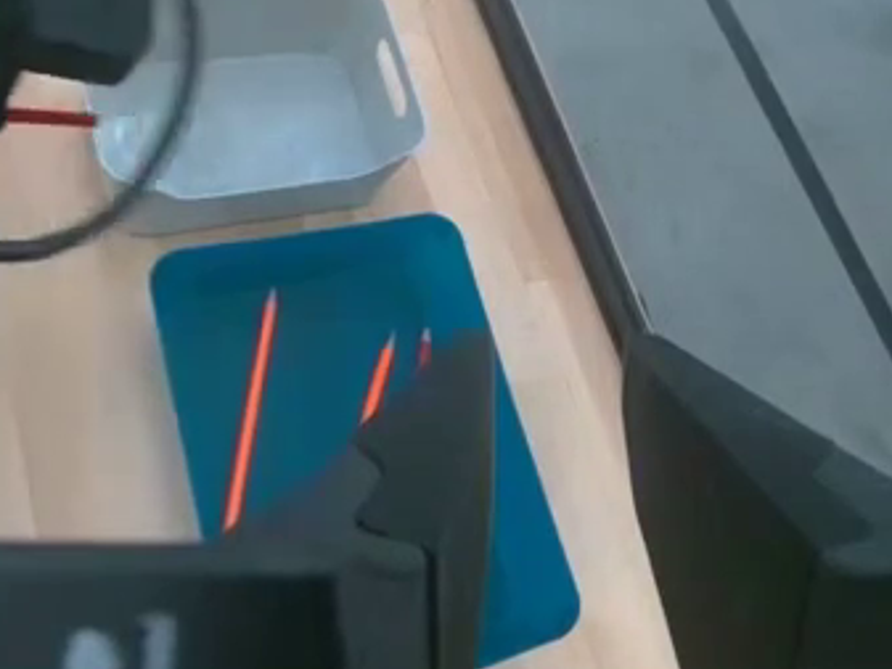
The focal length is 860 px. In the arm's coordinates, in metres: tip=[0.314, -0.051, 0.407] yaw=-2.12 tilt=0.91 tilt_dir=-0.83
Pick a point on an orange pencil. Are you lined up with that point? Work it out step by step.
Orange pencil: pixel (271, 308)
Where the gripper would land, going straight down: (227, 638)
Offset right in the image ≈ 0.000 m
Offset up in the image ≈ 0.189 m
Image right, in the arm's axes = (cos(yaw), sin(yaw)) = (cos(-2.12), sin(-2.12)) = (-0.522, -0.853)
Image up, in the arm's axes = (-sin(yaw), cos(yaw)) = (0.853, -0.522)
Move = offset right · image right + offset up · image up = 0.000 · (-0.522, -0.853) + 0.189 · (0.853, -0.522) = (0.161, -0.099) m
New position = tip + move = (0.314, -0.051) + (0.161, -0.099) = (0.475, -0.150) m
Length of the move = √(0.161² + (-0.099)²) = 0.189 m
Lined up (within 0.02 m)? 0.189 ≥ 0.02, so no
